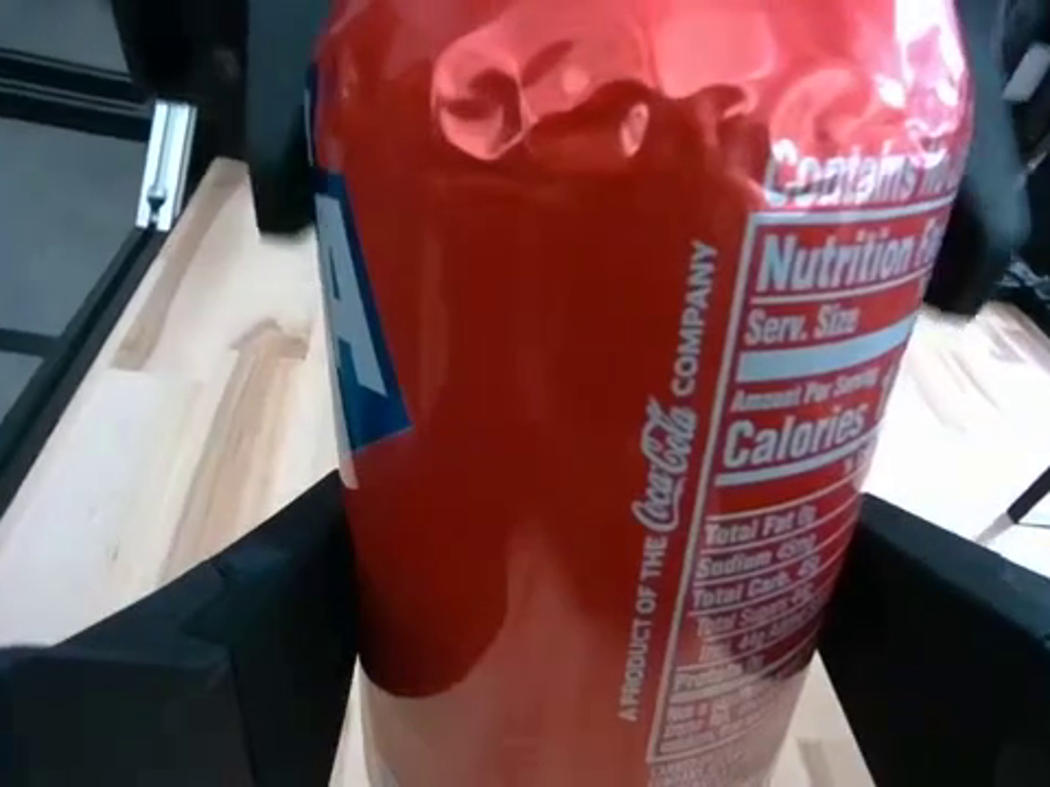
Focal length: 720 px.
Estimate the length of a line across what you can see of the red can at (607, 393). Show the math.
True size ≈ 5.5 cm
Endpoints: (337, 393), (887, 393)
Apparent size = 887 − 337 = 550 px
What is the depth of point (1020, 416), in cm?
53.0
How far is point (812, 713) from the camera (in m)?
0.300
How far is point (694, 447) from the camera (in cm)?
6.3
